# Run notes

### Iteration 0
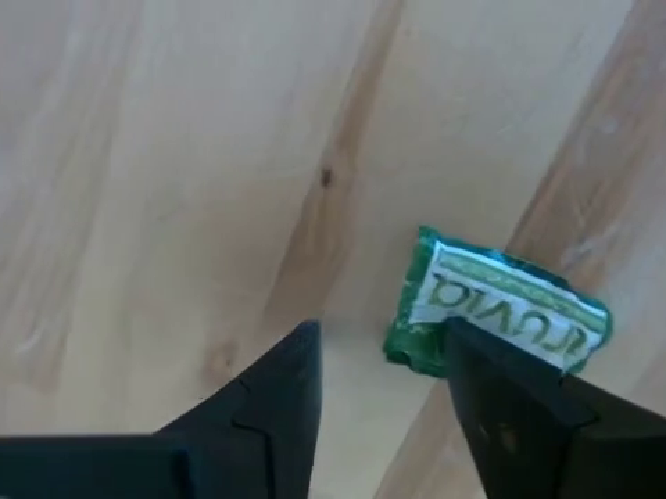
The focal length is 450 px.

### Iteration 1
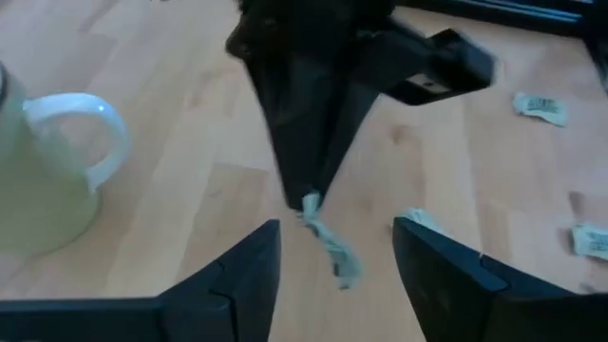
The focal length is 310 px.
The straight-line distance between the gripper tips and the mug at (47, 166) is 7 inches.
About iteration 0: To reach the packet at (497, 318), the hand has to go right.
